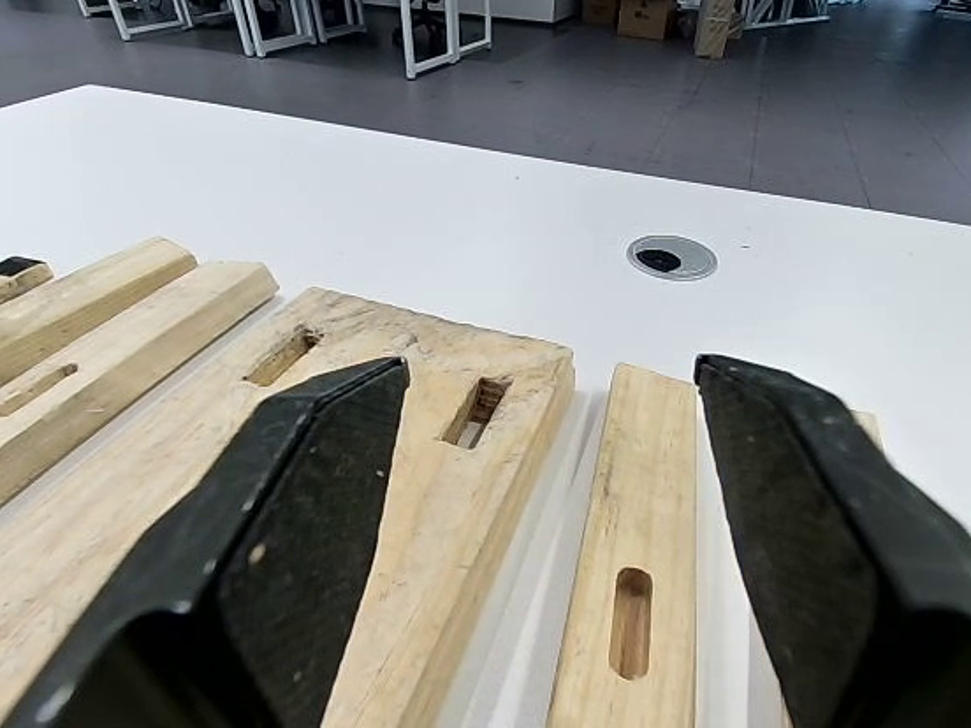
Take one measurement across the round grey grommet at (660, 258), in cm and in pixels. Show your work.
Actual size: about 5.8 cm
Edge pixels: (628, 258), (715, 258)
Apparent size = 715 - 628 = 87 px
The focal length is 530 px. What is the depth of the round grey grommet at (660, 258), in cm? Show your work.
Distance = focal length * actual size / apparent size = 530 * 5.8 / 87 = 35.3 cm
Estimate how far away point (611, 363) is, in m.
0.272
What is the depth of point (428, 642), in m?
0.139
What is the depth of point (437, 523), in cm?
16.5
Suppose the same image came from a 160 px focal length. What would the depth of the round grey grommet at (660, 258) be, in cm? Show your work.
Distance = focal length * actual size / apparent size = 160 * 5.8 / 87 = 10.7 cm
